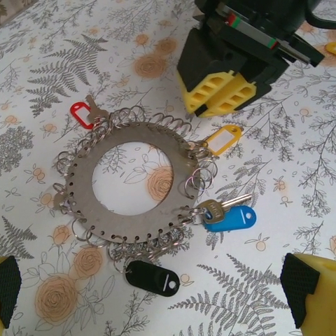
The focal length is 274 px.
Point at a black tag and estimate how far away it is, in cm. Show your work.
Location: (152, 278)
Endpoints: (127, 269), (179, 286)
Size in the image = √((179 − 127)² + (286 − 269)²) = 55 px
Real size ≈ 4.8 cm
Depth = focal length × real size / size in the image = 274 × 4.8 / 55 = 23.9 cm
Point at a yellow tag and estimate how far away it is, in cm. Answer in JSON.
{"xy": [224, 140], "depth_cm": 29.1}
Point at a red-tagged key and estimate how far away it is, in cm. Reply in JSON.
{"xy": [81, 114], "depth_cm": 33.7}
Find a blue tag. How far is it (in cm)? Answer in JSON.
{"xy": [230, 218], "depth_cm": 24.8}
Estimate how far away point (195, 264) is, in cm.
24.2
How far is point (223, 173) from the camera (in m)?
0.278
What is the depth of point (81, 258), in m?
0.257
